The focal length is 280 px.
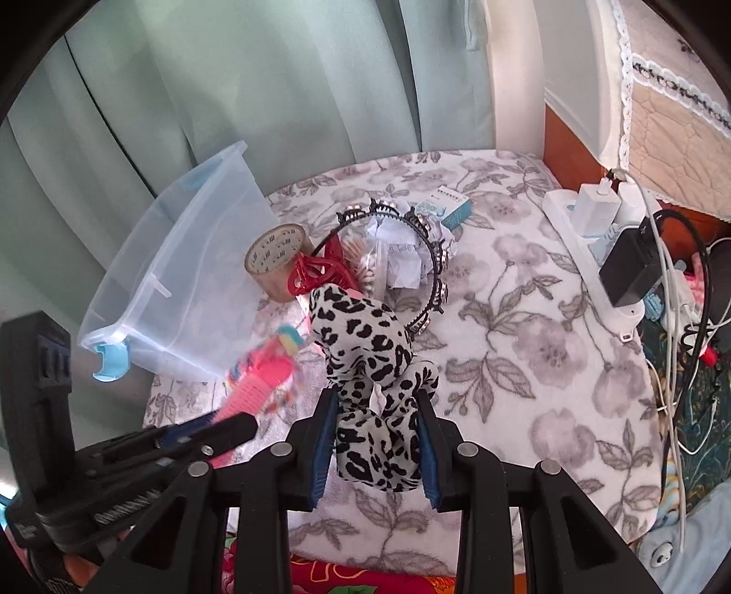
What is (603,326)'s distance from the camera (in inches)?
7.80

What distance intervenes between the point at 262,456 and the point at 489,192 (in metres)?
0.388

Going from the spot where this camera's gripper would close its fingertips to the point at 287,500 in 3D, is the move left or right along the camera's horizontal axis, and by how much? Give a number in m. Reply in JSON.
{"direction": "left", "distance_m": 0.024}

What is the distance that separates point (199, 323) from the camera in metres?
0.241

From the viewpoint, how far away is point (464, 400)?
21.3 centimetres

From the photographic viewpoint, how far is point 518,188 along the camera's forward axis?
12.50 inches

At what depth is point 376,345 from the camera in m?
0.099

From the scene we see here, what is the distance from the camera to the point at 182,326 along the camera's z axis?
0.712 feet

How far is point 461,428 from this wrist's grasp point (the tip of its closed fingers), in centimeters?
11.3

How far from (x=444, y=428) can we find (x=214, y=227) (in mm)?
294

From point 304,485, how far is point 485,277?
0.845 ft

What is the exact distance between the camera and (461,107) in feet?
1.047

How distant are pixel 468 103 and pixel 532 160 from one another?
133mm

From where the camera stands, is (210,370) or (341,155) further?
(341,155)

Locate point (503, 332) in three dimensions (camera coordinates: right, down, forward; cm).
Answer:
(11.9, 0.9, 23.1)

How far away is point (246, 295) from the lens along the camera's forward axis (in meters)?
0.324

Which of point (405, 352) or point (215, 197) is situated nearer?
point (405, 352)

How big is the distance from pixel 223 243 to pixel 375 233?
0.569 feet

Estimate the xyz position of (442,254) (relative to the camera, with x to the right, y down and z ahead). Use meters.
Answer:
(0.063, -0.059, 0.236)

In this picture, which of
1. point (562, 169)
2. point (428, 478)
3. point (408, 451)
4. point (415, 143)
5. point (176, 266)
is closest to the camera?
point (428, 478)

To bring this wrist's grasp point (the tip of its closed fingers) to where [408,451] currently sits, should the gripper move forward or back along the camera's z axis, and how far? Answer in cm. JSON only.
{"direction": "back", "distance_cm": 3.6}

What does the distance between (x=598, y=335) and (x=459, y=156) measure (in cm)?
35.2

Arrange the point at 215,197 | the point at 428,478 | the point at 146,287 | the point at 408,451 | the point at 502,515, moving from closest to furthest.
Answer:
the point at 502,515, the point at 428,478, the point at 408,451, the point at 146,287, the point at 215,197

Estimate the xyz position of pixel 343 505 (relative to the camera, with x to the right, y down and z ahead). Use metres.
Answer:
(-0.022, 0.152, 0.196)

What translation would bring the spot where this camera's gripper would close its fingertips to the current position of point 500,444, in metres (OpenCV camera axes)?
(0.100, 0.058, 0.057)

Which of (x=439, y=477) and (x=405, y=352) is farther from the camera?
(x=405, y=352)

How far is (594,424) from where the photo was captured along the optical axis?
0.163m
